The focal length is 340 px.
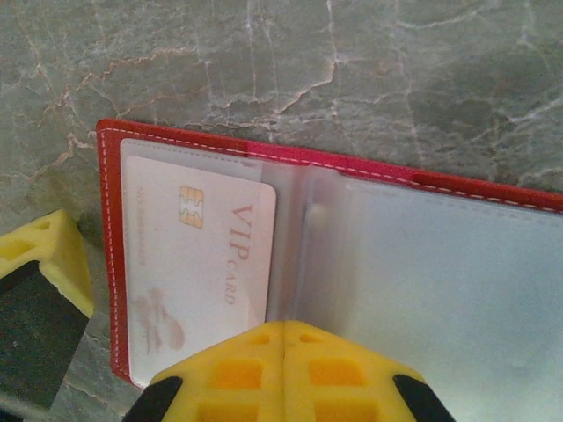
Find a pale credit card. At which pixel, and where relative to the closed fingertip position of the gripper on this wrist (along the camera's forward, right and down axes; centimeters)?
[202, 256], offset (1.5, -2.6, -2.0)

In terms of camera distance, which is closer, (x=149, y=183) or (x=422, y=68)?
(x=422, y=68)

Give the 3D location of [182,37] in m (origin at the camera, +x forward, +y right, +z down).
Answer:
(0.098, -0.029, -0.049)

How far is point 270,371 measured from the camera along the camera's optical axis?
0.066 metres

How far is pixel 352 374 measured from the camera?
7.1 centimetres

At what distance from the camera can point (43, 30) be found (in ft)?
0.406

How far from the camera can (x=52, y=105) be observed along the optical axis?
131 mm

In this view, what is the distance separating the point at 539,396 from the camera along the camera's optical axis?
0.076m

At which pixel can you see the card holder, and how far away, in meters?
(457, 264), 0.076 meters

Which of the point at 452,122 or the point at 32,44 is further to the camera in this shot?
the point at 32,44

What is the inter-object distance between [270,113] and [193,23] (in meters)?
0.035

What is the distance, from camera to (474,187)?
7.2 cm

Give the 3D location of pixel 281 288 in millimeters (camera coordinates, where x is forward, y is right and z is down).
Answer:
(99, -1, 23)

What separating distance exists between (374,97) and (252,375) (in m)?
0.067

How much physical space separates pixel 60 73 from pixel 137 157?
0.050 m

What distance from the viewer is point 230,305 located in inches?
4.24

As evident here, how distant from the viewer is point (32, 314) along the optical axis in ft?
0.344

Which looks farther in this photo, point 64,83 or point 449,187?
point 64,83

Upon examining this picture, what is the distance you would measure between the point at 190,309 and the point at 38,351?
49 mm
